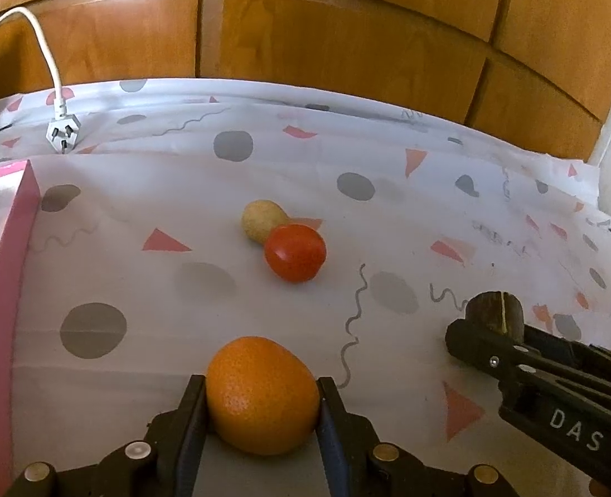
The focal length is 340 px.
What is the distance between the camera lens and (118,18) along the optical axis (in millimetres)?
286

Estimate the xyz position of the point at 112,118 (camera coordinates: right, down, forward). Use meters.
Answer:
(-0.197, -0.146, 0.304)

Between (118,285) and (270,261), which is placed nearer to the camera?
(118,285)

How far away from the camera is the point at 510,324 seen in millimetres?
143

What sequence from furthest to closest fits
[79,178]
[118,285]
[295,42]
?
1. [295,42]
2. [79,178]
3. [118,285]

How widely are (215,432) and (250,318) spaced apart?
0.06 meters

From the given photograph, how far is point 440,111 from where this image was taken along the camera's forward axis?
0.45 metres

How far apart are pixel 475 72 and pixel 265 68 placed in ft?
0.99

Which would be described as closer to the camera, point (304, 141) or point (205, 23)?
point (304, 141)

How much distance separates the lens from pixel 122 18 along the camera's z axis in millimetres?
288

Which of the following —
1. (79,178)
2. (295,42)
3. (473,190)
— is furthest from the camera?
(295,42)

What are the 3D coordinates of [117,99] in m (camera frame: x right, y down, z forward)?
(-0.199, -0.174, 0.314)

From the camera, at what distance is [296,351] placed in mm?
140

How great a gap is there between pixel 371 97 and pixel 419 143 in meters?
0.09

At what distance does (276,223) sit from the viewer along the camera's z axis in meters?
0.18

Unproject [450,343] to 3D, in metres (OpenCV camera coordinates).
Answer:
(0.074, 0.045, 0.157)

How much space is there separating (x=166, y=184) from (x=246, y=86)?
208 millimetres

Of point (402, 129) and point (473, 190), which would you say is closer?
point (473, 190)

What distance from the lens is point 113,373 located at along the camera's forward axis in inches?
4.30

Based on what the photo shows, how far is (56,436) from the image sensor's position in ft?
0.27

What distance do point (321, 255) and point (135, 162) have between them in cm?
15.0

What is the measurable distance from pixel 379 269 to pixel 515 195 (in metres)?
0.26

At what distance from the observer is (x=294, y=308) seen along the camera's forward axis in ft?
0.52
